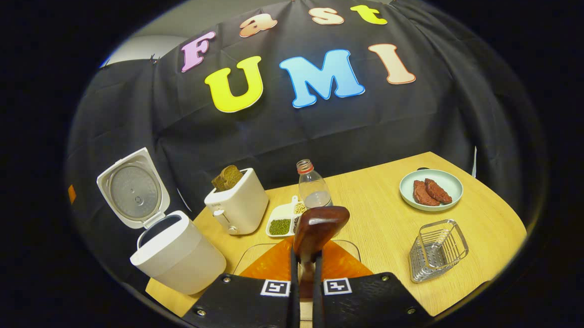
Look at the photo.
What's the distance from my viewpoint to point (193,177)?
Depth: 36.7 inches.

Let me know the depth of point (368,112).
Somewhere near 25.2 inches.

Camera distance of point (359,82)?
Roughly 23.8 inches from the viewpoint.

Next: point (423,260) or point (328,120), which is closer to the camera?
Point (423,260) is closer.

At what distance from the camera does point (213,114) appear?
Roughly 30.4 inches.

What distance is there between point (213,114) and point (359,82)?
Around 29.7 inches, point to point.

i need the depth for point (326,154)
Close to 29.8 inches.

how far is it point (368,112) to point (193,177)
Somewhere around 43.3 inches.

